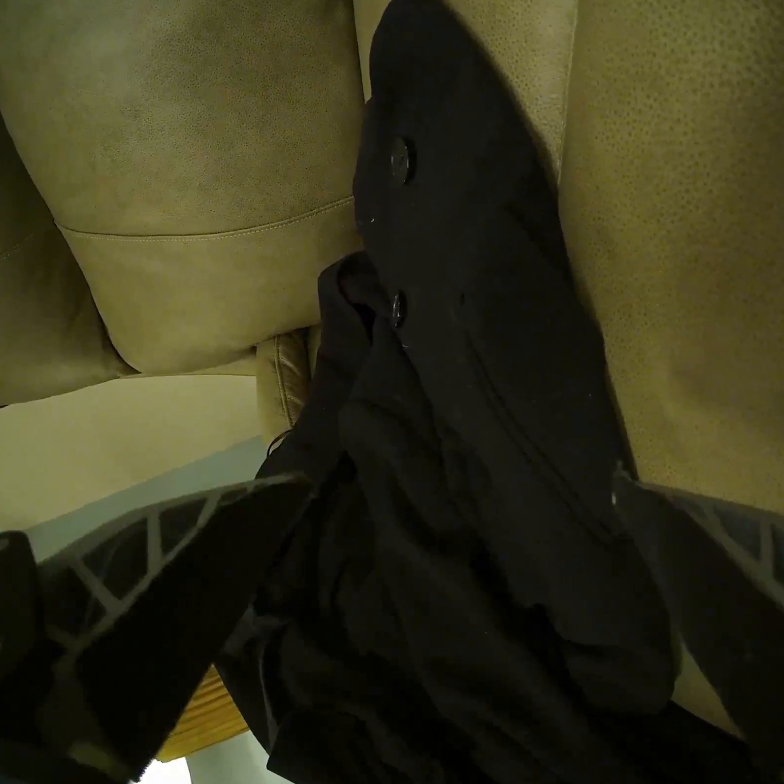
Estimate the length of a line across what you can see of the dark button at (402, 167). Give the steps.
True size: about 2.3 cm
Edge pixels: (402, 137), (402, 185)
Apparent size = 185 - 137 = 48 px
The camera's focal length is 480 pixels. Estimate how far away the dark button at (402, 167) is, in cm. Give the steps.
Distance from the camera = focal length * true size / apparent size = 480 * 2.3 / 48 = 23.0 cm
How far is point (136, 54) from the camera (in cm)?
31.7
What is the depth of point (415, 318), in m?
0.27
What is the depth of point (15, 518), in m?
1.24
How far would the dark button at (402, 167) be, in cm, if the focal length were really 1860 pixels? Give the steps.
Distance from the camera = focal length * true size / apparent size = 1860 * 2.3 / 48 = 89.1 cm
